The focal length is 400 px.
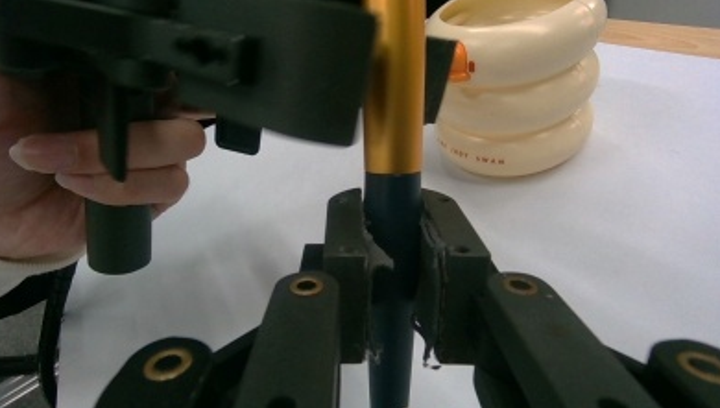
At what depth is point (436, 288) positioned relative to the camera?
0.07 metres

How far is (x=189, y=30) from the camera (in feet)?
0.23

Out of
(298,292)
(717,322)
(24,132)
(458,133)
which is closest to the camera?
(298,292)

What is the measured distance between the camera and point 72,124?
0.14 metres

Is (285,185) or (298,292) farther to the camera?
(285,185)

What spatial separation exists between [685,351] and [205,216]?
316 millimetres

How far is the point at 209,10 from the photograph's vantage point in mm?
68

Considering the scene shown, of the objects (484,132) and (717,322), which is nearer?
(717,322)

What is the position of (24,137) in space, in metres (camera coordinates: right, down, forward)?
(-0.111, -0.022, 0.130)

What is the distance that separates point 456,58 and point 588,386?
202 mm

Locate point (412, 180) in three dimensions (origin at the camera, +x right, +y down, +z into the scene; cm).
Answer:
(1.0, -0.5, 7.7)

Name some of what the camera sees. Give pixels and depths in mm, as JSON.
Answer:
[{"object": "brush", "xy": [392, 104], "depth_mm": 71}, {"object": "ribbed cream pot", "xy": [516, 87], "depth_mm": 223}]

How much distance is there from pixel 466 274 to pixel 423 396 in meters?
0.13

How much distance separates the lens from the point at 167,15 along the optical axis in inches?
2.94

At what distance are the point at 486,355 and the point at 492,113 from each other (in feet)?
0.63

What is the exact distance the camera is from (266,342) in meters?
0.06

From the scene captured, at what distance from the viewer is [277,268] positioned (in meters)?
0.26

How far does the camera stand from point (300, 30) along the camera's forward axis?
0.205 ft
